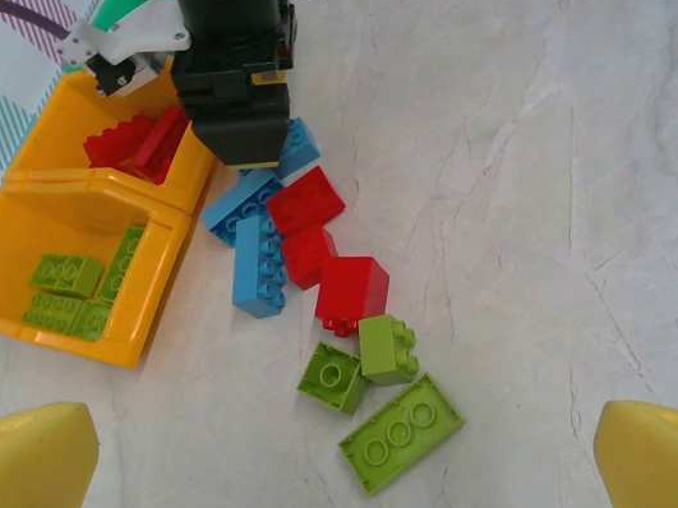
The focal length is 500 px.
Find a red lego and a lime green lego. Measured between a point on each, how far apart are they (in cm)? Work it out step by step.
Red lego: at (353, 295), depth: about 29.1 cm
Lime green lego: at (330, 379), depth: about 28.9 cm
Difference across the image: about 5.0 cm
Depth difference = 29.1 - 28.9 = 0.2 cm
Total distance = sqrt(difference across the image^2 + depth difference^2) = sqrt(5.0^2 + 0.2^2) = 5.0 cm
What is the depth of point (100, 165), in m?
0.450
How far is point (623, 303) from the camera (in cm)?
25.7
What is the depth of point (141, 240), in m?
0.368
